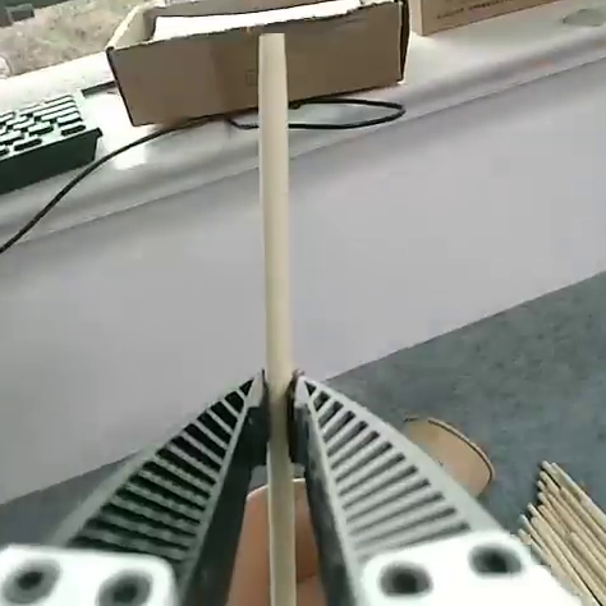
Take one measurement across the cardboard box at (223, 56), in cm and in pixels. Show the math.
Physical span ~ 18.5 cm
Endpoints: (113, 72), (408, 31)
Span in pixels = sqrt((408 - 113)**2 + (72 - 31)**2) = 298 px
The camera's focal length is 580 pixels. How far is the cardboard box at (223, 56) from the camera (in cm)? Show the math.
Distance from the camera = focal length * physical span / span in pixels = 580 * 18.5 / 298 = 36.0 cm
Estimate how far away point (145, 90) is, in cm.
35.8
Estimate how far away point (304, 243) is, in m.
0.469
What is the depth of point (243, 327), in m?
0.496
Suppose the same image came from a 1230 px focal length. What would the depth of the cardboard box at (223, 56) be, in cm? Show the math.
Distance from the camera = focal length * physical span / span in pixels = 1230 * 18.5 / 298 = 76.4 cm
